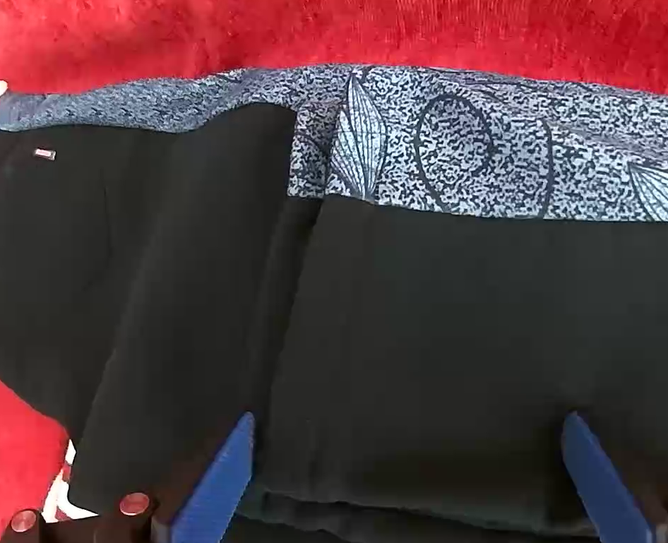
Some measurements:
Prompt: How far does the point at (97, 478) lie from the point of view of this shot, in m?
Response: Roughly 0.127 meters.

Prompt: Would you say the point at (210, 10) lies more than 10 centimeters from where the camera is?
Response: Yes.

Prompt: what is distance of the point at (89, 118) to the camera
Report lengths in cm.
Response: That's 22.3 centimeters.

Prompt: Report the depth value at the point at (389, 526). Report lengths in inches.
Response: Maybe 4.1 inches.

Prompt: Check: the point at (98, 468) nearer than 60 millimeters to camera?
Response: No.

